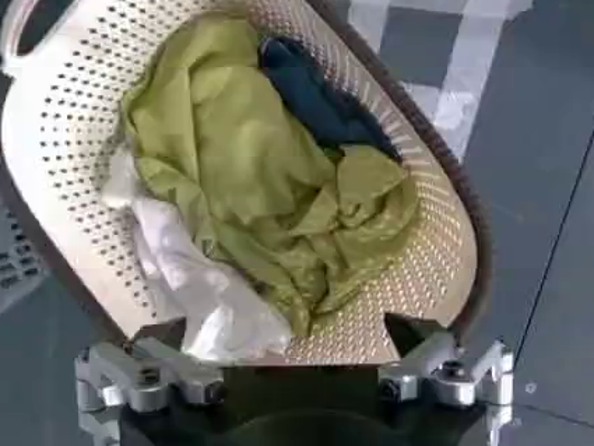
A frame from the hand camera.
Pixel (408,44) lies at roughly 60.6 centimetres from the camera.
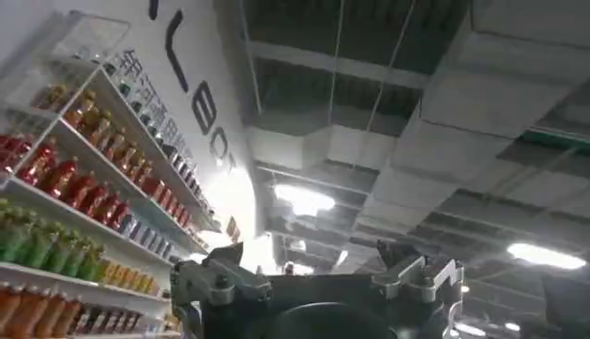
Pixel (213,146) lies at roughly 400.3 centimetres from the camera.
